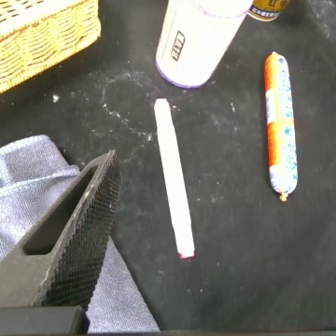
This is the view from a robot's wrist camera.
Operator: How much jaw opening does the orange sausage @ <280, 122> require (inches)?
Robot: Approximately 1.1 in.
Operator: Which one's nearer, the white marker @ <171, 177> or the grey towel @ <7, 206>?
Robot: The grey towel.
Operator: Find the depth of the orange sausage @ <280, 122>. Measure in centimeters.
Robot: Depth: 31.9 cm.
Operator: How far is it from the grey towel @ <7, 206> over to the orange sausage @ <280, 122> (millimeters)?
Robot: roughly 255 mm
